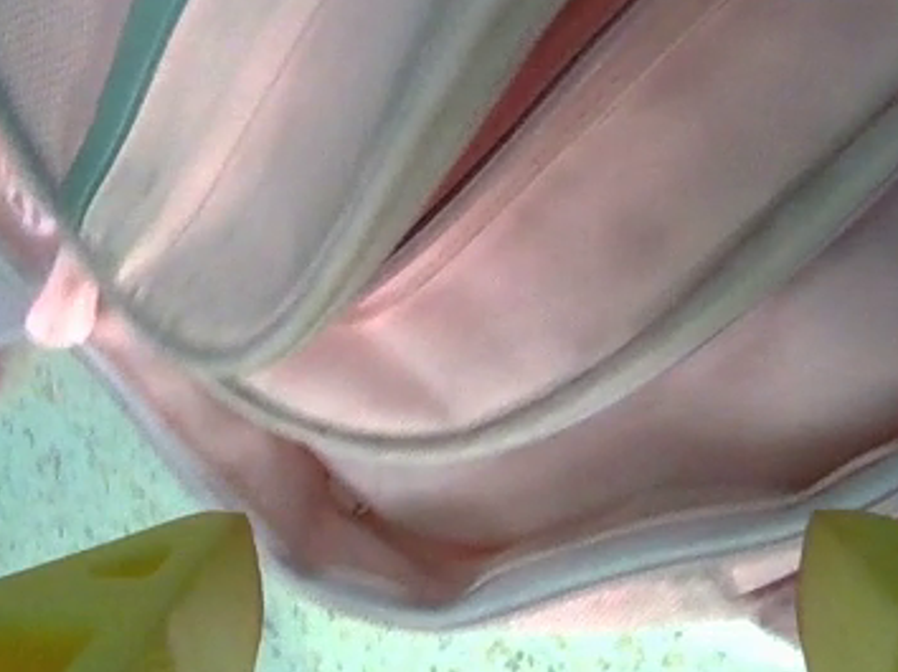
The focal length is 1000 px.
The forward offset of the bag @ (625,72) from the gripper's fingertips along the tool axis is 0.066 metres.
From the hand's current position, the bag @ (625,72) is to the right.
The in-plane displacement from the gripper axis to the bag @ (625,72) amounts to 0.014 metres right and 0.025 metres up.
